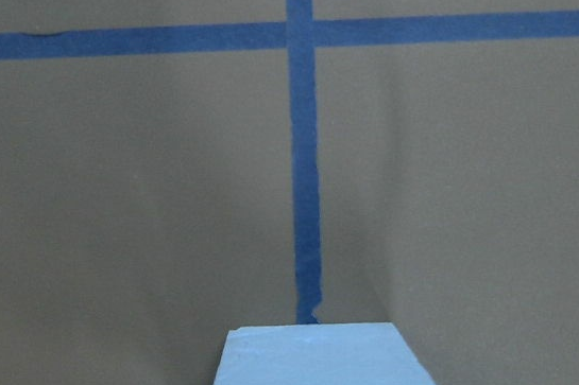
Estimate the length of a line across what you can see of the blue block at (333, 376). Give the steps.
Real size ≈ 5.8 cm
Opposite edges: (216, 376), (429, 376)
Apparent size = 429 - 216 = 213 px
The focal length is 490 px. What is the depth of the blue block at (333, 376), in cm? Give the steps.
Depth = focal length × real size / apparent size = 490 × 5.8 / 213 = 13.3 cm
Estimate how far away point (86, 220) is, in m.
0.18
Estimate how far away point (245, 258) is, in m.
0.18
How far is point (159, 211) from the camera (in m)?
0.18
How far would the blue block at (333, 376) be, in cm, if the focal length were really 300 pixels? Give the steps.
Depth = focal length × real size / apparent size = 300 × 5.8 / 213 = 8.2 cm
